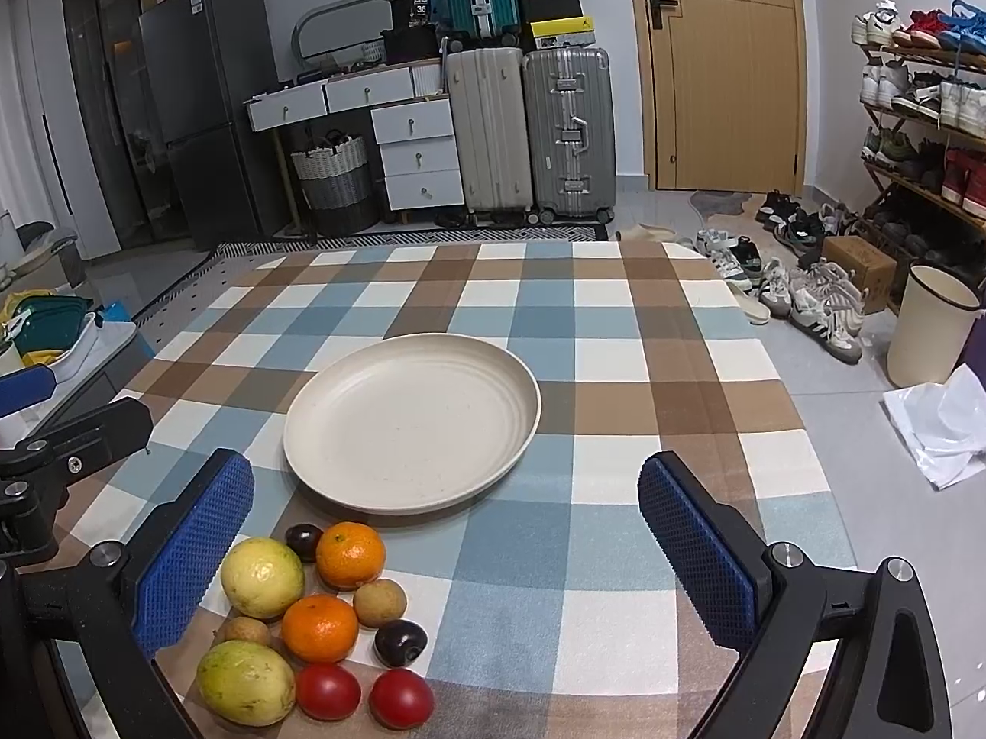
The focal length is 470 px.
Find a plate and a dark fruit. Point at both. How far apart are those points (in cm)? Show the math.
Plate: at (408, 425), depth ≈ 36.0 cm
Dark fruit: at (400, 643), depth ≈ 19.5 cm
Difference across the image ≈ 8.1 cm
Depth difference = 36.0 - 19.5 = 16.5 cm
Total distance = √(difference across the image² + depth difference²) = √(8.1² + 16.5²) = 18.4 cm
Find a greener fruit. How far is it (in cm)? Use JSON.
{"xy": [247, 684], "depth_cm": 15.5}
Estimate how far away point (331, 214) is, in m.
2.086
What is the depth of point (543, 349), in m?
0.431
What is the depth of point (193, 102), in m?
1.880
